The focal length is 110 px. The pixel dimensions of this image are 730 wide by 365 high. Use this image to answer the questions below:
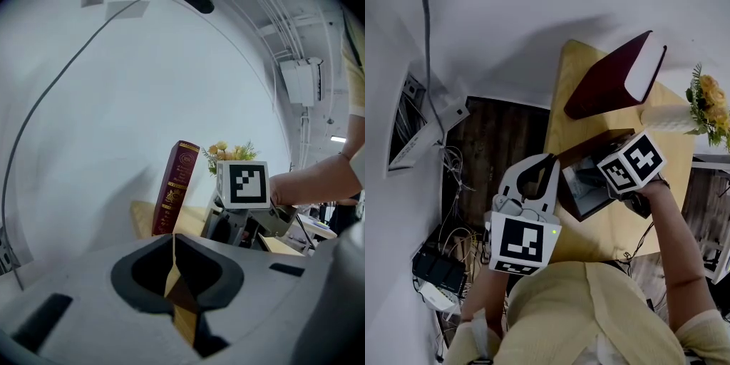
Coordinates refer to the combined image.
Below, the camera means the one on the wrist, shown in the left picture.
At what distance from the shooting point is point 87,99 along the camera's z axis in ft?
0.698

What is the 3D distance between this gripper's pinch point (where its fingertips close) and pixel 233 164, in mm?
108

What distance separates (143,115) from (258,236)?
0.477 metres

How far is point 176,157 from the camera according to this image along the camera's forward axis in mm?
194

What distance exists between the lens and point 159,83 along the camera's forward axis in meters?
0.325

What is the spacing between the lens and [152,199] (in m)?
0.404

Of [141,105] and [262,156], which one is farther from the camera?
[262,156]

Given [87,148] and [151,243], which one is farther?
[87,148]

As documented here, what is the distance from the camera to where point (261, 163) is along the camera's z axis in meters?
0.131

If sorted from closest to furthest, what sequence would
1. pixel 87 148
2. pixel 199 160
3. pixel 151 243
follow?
1. pixel 151 243
2. pixel 87 148
3. pixel 199 160

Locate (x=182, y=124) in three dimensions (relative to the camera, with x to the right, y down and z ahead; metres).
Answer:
(0.001, -0.240, 0.414)

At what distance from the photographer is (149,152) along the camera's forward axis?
0.368 m

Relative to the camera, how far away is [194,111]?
429mm

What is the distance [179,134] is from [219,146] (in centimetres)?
17.7

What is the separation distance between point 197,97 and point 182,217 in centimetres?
52.9

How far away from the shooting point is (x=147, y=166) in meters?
0.373

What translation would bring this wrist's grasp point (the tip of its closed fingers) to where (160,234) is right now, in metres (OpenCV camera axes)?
(-0.044, 0.059, 0.107)

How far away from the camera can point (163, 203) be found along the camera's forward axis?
0.206 m

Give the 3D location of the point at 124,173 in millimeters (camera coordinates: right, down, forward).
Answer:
(-195, -31, 336)

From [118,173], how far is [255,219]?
0.379 meters

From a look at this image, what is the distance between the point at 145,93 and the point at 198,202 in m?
0.535

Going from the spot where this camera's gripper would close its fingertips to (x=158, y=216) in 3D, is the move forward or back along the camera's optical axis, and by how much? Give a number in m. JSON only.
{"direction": "forward", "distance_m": 0.101}

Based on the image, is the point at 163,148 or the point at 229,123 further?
the point at 229,123

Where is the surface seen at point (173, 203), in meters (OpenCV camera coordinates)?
(-0.017, 0.041, 0.208)

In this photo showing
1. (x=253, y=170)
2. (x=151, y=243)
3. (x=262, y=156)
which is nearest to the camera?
(x=151, y=243)

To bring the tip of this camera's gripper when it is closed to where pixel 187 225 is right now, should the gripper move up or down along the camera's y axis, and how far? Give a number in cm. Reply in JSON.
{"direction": "down", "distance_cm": 8.7}

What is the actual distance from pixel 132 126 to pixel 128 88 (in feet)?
0.475
